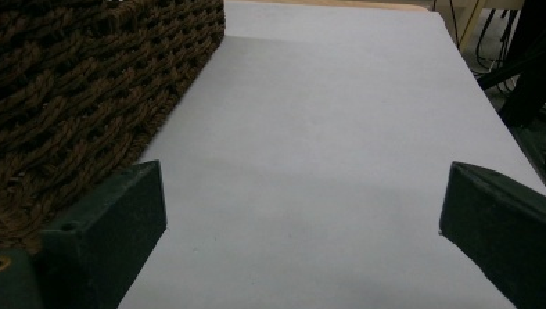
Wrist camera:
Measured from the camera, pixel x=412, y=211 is 17.4 centimetres away.
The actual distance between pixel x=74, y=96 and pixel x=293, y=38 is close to 26.6 centimetres.
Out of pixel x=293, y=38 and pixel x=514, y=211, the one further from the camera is pixel x=293, y=38.
